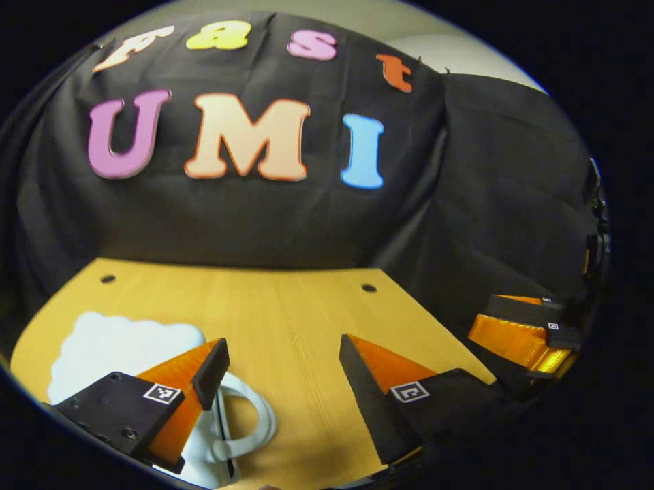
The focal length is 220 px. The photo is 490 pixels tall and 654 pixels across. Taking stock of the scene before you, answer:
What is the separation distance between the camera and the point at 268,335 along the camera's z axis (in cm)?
41.9

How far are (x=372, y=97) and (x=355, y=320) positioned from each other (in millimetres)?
818

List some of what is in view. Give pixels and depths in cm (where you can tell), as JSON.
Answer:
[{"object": "desk", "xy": [286, 313], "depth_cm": 50.7}, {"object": "suitcase", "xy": [122, 348]}, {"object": "handle", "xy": [267, 422]}]

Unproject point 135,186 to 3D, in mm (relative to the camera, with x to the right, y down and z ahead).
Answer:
(-526, -198, 417)

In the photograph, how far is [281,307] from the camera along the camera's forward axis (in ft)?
1.725

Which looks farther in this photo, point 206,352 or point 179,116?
point 179,116

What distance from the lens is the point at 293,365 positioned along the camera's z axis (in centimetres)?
35.4

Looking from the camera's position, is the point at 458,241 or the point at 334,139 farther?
the point at 458,241

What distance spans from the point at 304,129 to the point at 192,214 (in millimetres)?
433

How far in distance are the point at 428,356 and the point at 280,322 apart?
0.379 m

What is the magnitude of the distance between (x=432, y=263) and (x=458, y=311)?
0.275 m

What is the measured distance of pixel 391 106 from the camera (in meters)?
0.636

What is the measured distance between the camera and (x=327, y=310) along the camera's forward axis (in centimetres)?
55.0

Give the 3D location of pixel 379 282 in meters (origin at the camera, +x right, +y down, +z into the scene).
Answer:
(0.196, 0.150, 0.769)

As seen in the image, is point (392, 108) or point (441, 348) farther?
point (392, 108)

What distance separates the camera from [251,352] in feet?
1.179

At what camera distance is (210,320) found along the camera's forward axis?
1.345 feet

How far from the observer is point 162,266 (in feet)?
1.814
